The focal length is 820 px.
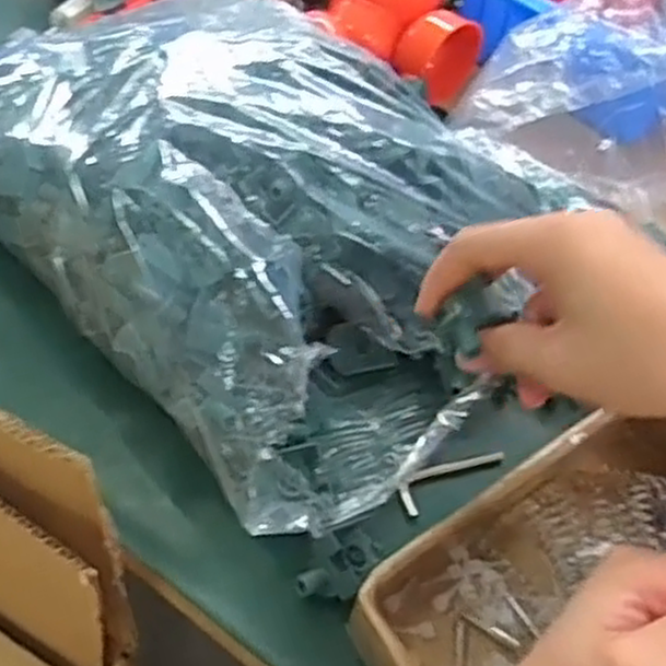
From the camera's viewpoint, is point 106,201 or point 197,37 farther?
point 197,37

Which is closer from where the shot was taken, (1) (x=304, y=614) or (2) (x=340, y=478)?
(1) (x=304, y=614)

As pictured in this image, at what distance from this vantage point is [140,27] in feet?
1.524

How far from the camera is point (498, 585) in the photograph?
0.376 m

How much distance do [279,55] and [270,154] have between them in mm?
78

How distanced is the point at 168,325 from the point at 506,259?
16.0cm

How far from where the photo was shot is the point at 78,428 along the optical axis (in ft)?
1.355

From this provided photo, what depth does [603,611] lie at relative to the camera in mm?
272

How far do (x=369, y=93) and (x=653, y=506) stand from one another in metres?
0.251

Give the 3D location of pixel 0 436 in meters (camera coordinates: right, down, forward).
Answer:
(-0.117, 0.037, 0.281)

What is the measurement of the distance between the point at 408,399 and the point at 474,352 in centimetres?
10.3

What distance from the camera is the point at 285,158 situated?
0.404 metres

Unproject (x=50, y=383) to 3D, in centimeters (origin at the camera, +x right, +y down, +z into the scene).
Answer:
(-15.1, 2.7, 42.6)

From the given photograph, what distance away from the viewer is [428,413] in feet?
1.449

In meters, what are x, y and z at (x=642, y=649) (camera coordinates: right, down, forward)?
(0.083, 0.086, 0.243)

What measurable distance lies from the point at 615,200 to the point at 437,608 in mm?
315

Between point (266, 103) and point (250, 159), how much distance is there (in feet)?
0.128

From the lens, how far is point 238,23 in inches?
17.99

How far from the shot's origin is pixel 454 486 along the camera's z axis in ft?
1.388

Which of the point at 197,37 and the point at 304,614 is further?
the point at 197,37

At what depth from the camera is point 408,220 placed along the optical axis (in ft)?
1.414
